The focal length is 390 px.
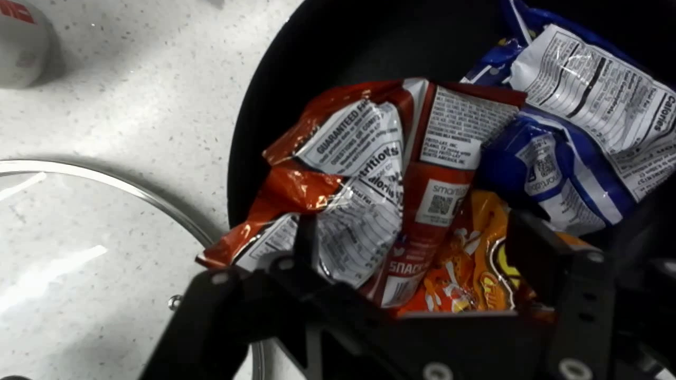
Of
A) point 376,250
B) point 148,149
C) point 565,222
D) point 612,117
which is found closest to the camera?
point 376,250

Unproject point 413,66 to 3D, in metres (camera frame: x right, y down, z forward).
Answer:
(0.045, -0.074, 0.241)

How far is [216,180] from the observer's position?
0.827 ft

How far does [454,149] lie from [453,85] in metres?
0.029

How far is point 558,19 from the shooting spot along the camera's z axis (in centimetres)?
21.8

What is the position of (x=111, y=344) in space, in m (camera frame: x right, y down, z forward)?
(-0.160, 0.111, 0.267)

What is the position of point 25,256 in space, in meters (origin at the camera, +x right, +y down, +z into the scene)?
(-0.209, 0.047, 0.255)

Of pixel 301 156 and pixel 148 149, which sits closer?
pixel 301 156

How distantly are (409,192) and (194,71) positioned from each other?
15.5cm

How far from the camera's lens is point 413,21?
0.235 m

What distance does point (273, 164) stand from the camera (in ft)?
0.562

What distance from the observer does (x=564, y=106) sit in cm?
21.1

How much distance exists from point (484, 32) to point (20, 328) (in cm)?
36.2

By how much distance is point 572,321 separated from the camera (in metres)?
0.082

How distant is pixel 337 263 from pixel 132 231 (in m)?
0.160

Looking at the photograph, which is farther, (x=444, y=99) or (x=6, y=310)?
(x=6, y=310)

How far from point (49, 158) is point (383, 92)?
21.9 cm

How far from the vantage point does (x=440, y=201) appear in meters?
0.188

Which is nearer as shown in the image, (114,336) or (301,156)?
(301,156)

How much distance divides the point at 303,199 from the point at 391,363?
0.107 metres

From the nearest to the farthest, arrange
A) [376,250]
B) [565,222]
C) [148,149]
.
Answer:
[376,250] < [565,222] < [148,149]

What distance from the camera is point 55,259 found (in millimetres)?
256

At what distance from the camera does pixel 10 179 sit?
0.246 meters
